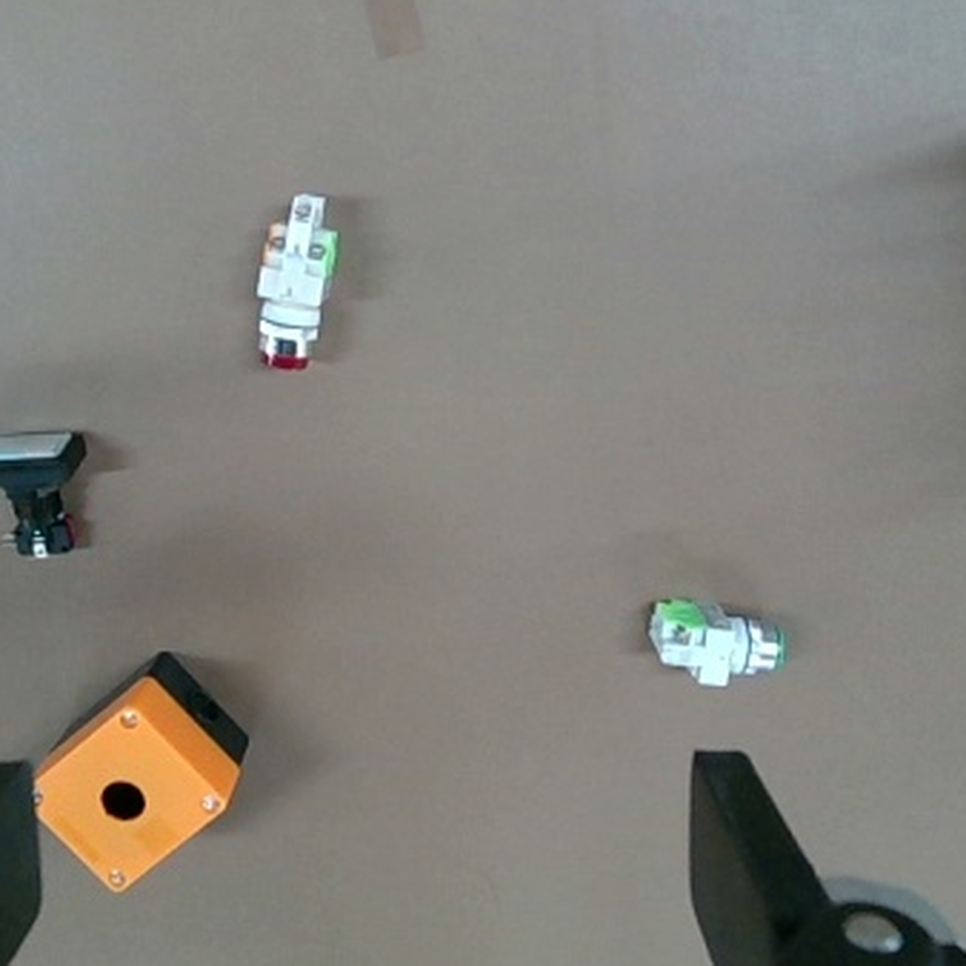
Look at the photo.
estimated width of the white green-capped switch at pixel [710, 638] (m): 0.035
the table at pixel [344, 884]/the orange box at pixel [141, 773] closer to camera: orange box
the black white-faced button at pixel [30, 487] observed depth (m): 0.535
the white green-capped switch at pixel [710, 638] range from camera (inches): 21.4
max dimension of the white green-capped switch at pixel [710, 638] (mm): 70
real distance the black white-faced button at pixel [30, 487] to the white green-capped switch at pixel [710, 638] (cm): 34.0
